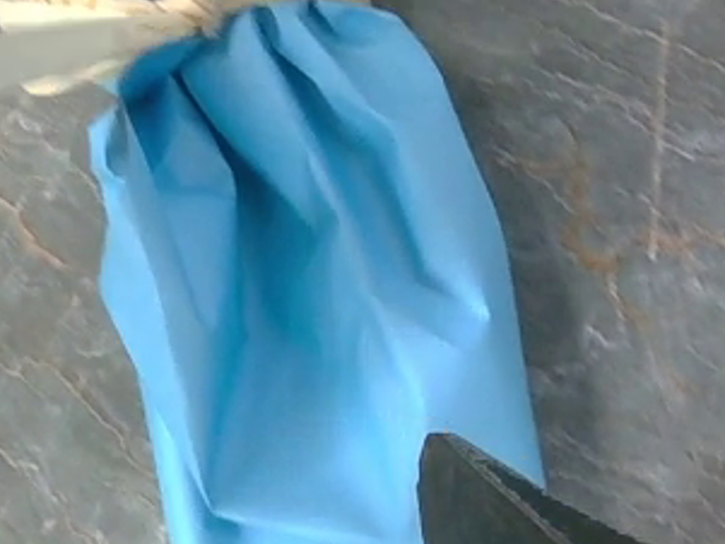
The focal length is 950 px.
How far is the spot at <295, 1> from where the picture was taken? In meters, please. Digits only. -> 0.246
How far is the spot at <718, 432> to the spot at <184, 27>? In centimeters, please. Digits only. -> 16.6
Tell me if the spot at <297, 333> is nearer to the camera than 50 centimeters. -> Yes.
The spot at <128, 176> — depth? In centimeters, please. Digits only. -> 23.9
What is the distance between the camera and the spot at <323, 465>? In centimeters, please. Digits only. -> 20.2
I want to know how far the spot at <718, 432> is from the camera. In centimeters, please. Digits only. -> 23.5
